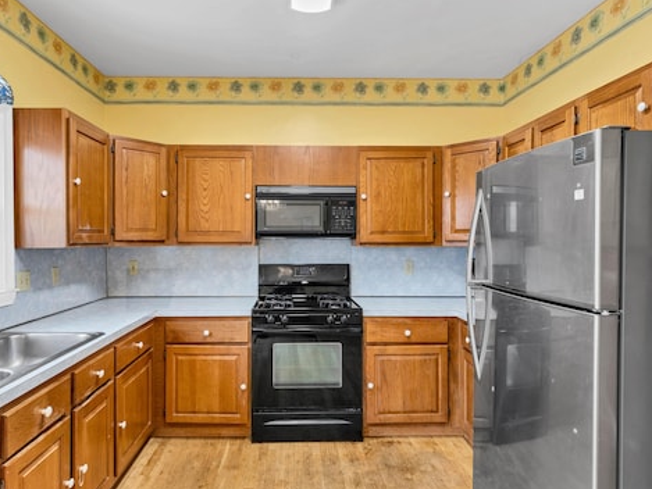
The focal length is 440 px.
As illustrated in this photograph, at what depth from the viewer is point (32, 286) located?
7.70 ft

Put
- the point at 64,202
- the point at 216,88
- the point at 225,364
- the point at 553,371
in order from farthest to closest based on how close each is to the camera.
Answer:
1. the point at 216,88
2. the point at 225,364
3. the point at 64,202
4. the point at 553,371

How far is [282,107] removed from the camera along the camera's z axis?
11.2ft

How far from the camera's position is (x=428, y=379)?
297 centimetres

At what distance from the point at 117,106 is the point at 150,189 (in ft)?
3.04

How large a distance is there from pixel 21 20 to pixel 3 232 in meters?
1.19

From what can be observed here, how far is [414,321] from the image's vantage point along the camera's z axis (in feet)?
9.69

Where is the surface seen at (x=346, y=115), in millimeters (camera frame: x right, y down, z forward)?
(159, -1025, 3466)

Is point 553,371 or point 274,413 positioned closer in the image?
point 553,371

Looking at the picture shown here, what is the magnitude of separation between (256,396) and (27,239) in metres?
1.64

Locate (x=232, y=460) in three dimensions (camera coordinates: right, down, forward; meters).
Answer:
(-0.57, 1.31, 2.63)

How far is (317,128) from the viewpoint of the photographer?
3454 millimetres

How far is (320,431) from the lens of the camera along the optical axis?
2872mm

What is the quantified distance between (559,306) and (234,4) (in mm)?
2117

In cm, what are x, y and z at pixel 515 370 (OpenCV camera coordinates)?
(73, 48, 174)

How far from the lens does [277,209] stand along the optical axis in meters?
3.11

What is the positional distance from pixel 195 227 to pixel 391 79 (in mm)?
1912

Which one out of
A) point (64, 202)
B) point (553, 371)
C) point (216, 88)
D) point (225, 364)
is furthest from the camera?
point (216, 88)

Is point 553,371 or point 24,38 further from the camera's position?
point 24,38

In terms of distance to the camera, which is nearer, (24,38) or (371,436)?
(24,38)

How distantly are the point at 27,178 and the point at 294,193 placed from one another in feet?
5.34

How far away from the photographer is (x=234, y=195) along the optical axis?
10.1 feet

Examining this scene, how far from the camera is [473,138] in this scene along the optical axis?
11.7 feet
